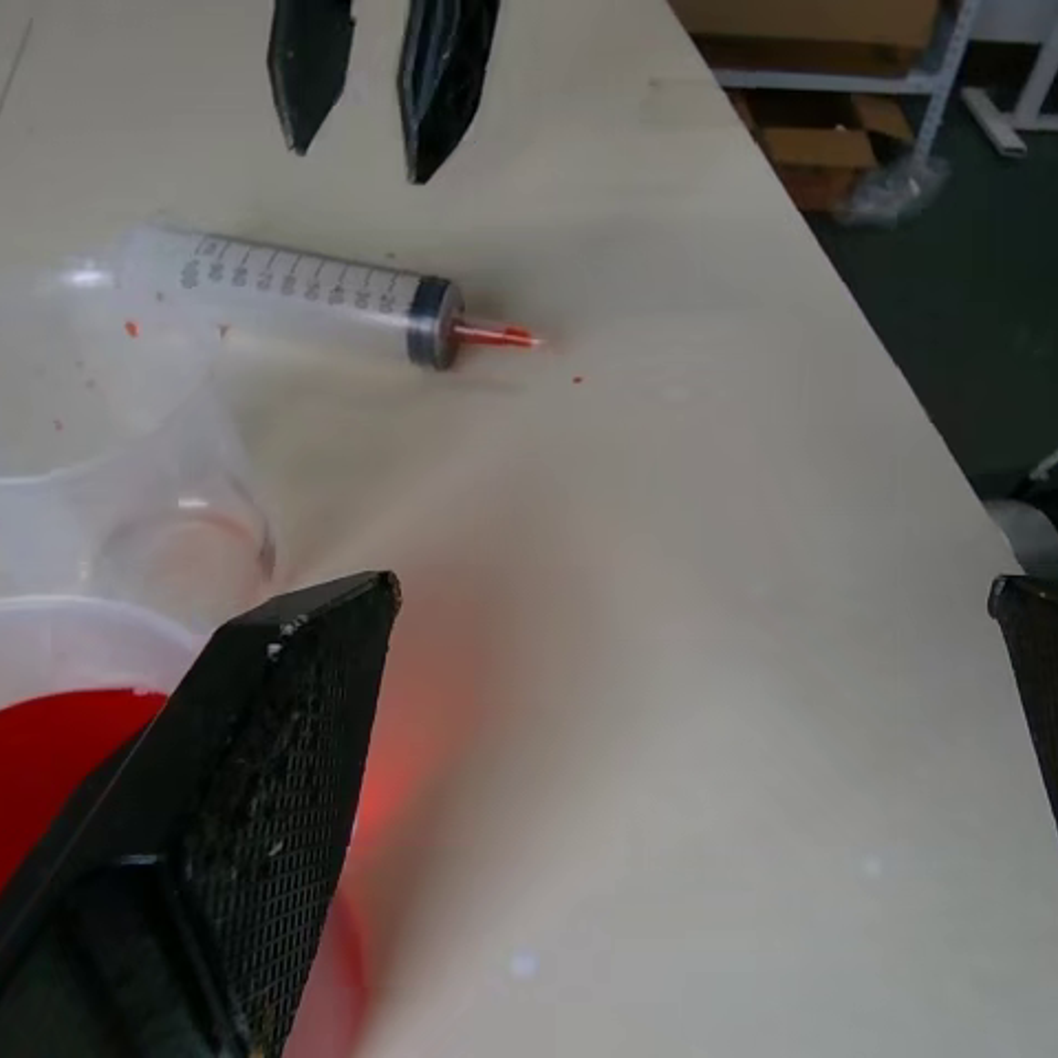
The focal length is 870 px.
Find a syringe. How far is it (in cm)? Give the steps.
Location: (411, 309)
Endpoints: (129, 238), (526, 347)
Size in the image = √((526 − 129)² + (347 − 238)²) = 412 px
Actual size ≈ 16.1 cm
Distance from the camera = focal length × actual size ÷ size in the image = 870 × 16.1 ÷ 412 = 34.0 cm
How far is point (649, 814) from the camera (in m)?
0.235
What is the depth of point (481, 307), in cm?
36.5
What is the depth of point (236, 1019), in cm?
6.1
